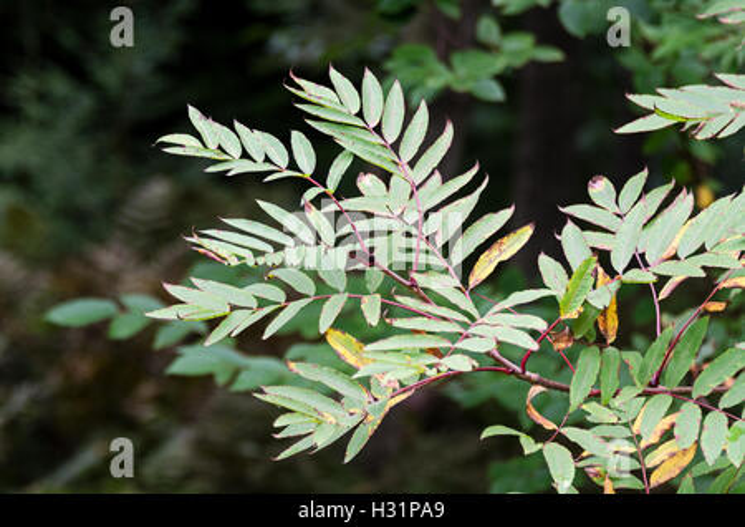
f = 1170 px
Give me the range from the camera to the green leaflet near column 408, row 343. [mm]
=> Approximately 702 mm.
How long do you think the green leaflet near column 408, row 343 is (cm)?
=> around 5.0 cm
